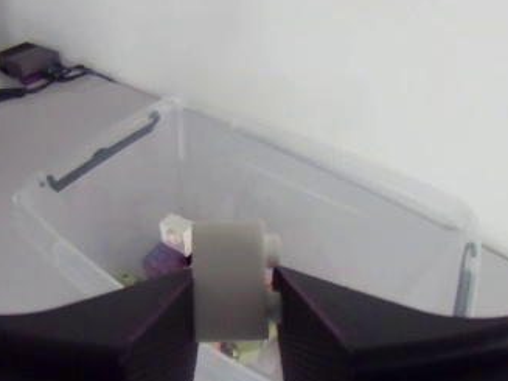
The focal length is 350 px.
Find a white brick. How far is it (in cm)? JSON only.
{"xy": [230, 249], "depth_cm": 10.1}
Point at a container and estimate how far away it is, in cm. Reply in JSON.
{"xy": [89, 176], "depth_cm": 25.8}
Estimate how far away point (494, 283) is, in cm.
37.6
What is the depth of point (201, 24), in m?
0.557
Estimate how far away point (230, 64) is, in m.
0.567
